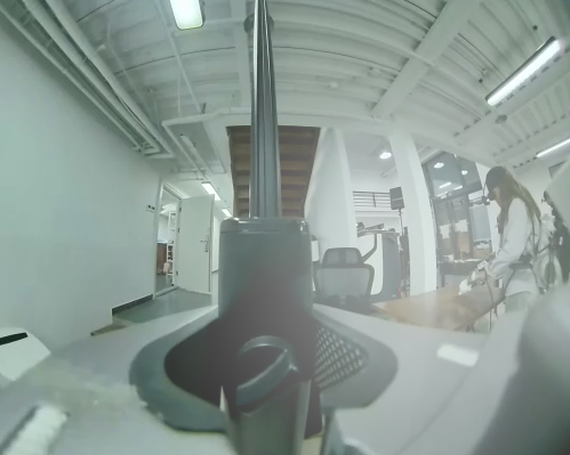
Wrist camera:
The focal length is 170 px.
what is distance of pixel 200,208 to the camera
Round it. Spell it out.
three hundred eighteen centimetres
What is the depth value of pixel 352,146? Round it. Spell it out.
two hundred sixty-three centimetres
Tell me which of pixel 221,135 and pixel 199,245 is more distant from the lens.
pixel 199,245
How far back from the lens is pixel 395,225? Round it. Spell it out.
four hundred twelve centimetres
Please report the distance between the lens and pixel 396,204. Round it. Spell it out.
two hundred thirty-eight centimetres
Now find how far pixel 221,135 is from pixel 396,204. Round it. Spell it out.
two hundred sixty-two centimetres
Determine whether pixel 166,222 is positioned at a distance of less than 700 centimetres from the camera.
yes
